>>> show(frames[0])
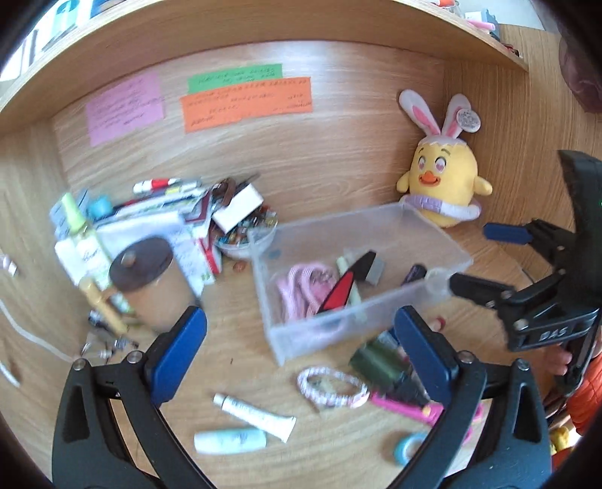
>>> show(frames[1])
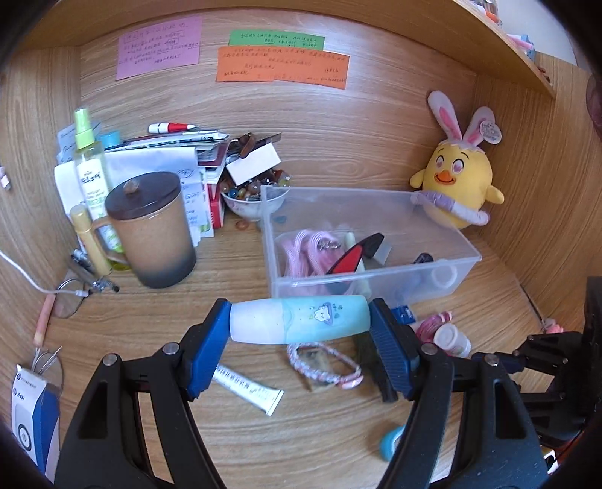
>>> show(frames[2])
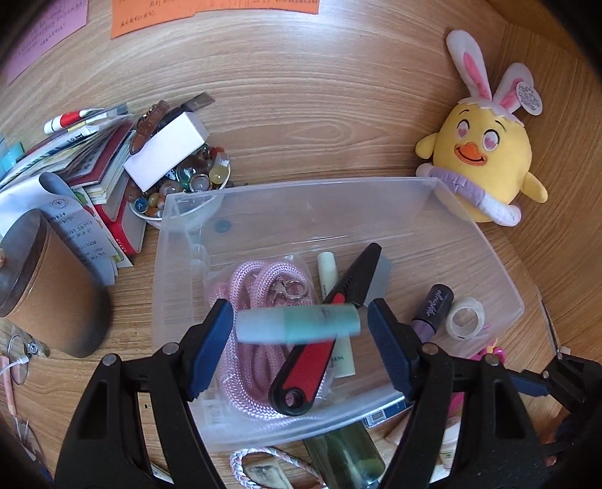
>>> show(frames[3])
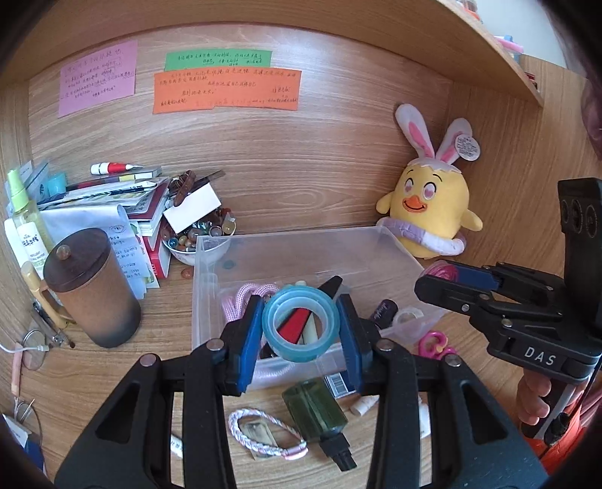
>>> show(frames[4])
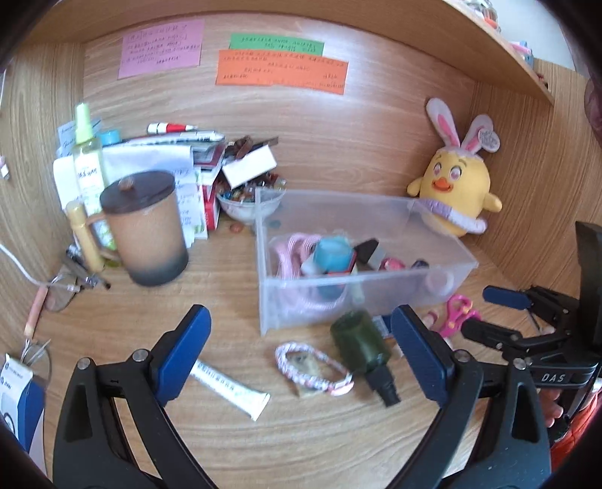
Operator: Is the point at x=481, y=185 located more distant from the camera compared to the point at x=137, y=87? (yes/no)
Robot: yes
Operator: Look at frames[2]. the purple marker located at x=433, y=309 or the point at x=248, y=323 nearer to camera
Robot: the point at x=248, y=323
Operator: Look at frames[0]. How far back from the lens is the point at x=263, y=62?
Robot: 272 millimeters
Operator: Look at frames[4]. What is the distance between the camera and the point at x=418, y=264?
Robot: 281 millimeters
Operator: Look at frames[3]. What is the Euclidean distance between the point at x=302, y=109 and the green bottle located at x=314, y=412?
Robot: 372 millimeters
